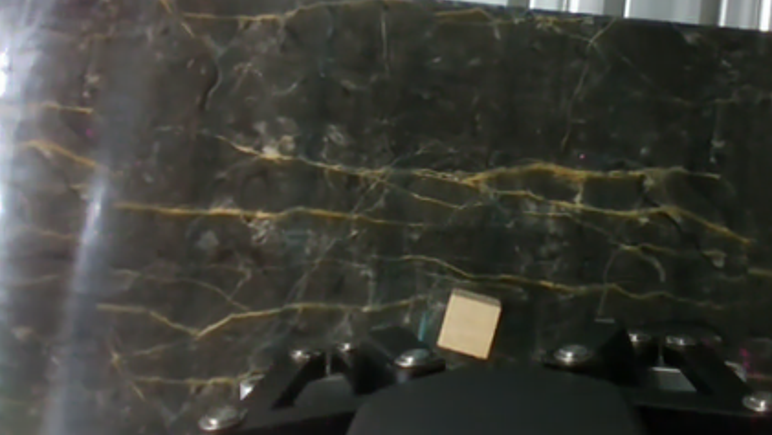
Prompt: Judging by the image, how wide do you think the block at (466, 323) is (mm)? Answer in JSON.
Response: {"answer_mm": 21}

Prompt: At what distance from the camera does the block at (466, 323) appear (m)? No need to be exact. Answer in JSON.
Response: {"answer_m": 0.32}

